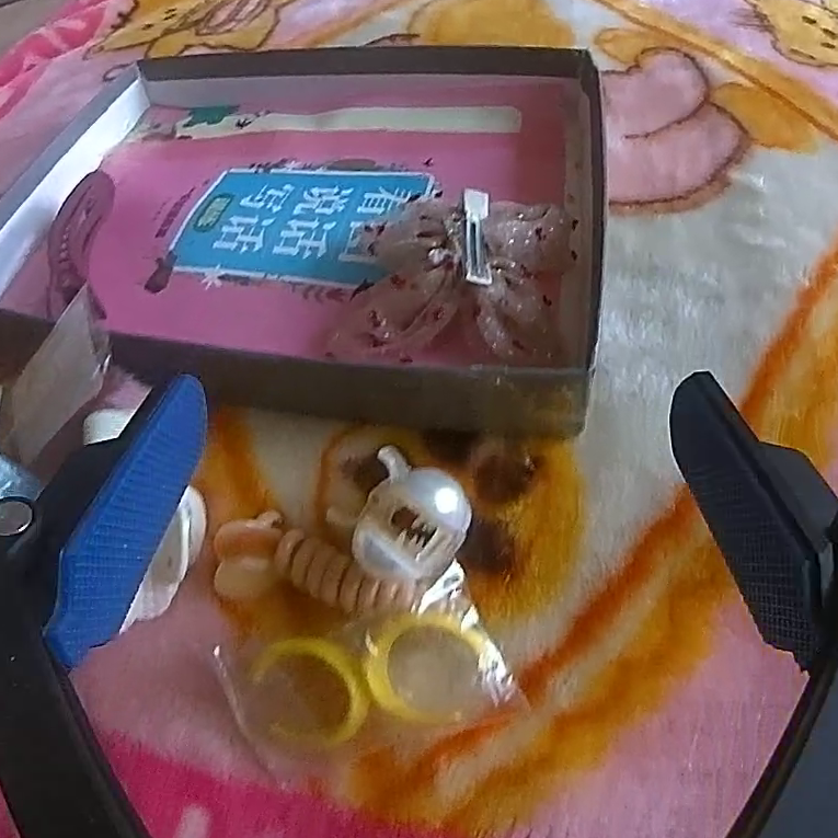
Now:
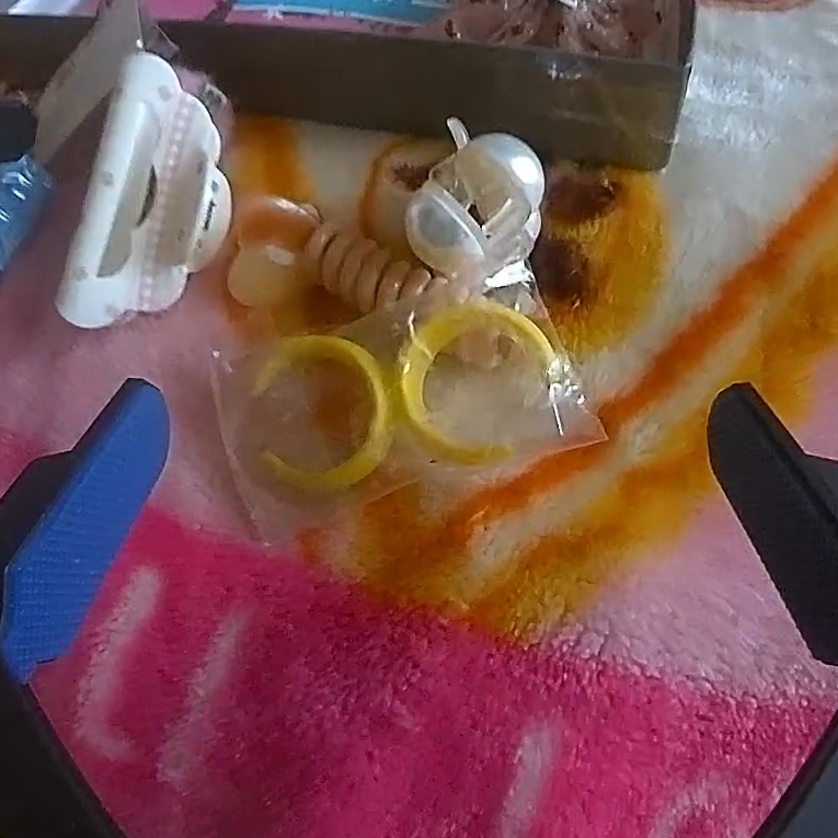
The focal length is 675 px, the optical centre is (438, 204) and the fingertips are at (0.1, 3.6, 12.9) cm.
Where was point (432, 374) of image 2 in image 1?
[393, 661]
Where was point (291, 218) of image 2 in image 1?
[259, 536]
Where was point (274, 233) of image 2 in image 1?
[246, 550]
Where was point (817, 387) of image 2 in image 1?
[718, 628]
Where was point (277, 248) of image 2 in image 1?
[251, 559]
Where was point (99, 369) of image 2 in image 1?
[121, 656]
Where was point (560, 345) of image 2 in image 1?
[494, 624]
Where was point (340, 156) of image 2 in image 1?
[291, 451]
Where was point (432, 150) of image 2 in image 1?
[372, 439]
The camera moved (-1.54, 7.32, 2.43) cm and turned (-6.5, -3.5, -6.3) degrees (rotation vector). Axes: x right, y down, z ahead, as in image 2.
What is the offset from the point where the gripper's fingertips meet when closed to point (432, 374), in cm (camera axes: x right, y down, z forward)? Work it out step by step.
In image 1: (393, 661)
Lens distortion: too large to triangulate
Estimated depth ≈ 16.6 cm
Right of the camera = (x − centre x) × depth / focal length = (432 − 438) × 16.6 / 675 = -0.1 cm
Down from the camera = (y − centre y) × depth / focal length = (374 − 204) × 16.6 / 675 = 4.2 cm
From the fingertips = (right, down, depth) − fingertips = (-0.1, 4.2, 16.6) − (0.1, 3.6, 12.9) = (-0.2, 0.6, 3.7) cm
Between the fingers? no
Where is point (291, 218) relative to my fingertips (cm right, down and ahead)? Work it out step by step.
In image 1: (259, 536)
Lens distortion: too large to triangulate
Estimated depth ≈ 18.1 cm
Right of the camera = (x − centre x) × depth / focal length = (291 − 438) × 18.1 / 675 = -3.9 cm
Down from the camera = (y − centre y) × depth / focal length = (218 − 204) × 18.1 / 675 = 0.4 cm
From the fingertips = (right, down, depth) − fingertips = (-3.9, 0.4, 18.1) − (0.1, 3.6, 12.9) = (-4.0, -3.2, 5.2) cm
Between the fingers? no
